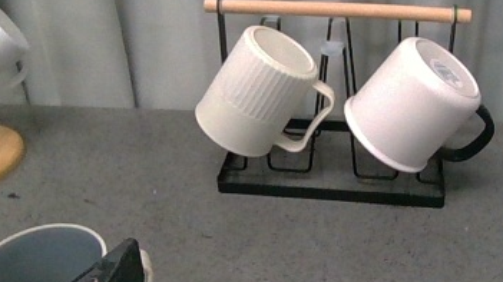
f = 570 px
Estimate the left/right move needed to align the gripper with the mug at pixel 422,93. Answer in meters.
=> 0.074 m to the right, more or less.
Would moving the gripper 0.24 m in its pointing direction leave it still before the mug at pixel 422,93? Return a boolean.
=> True
